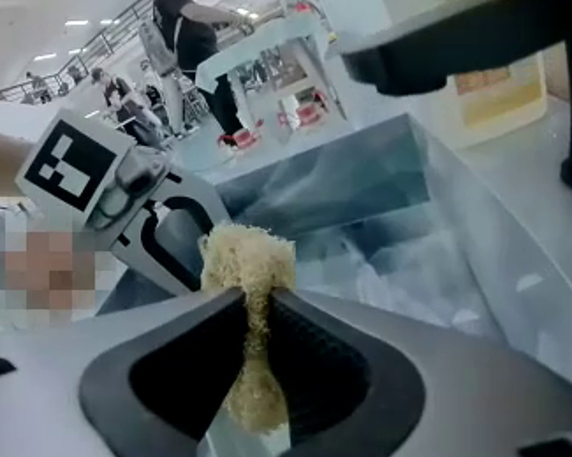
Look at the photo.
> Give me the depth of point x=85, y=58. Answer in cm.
417.5 cm
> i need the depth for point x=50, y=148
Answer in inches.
5.6 in
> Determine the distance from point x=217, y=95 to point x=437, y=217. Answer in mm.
1311 mm
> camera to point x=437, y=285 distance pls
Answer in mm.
259 mm
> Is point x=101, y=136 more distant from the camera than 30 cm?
no
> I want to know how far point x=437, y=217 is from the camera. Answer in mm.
320 mm
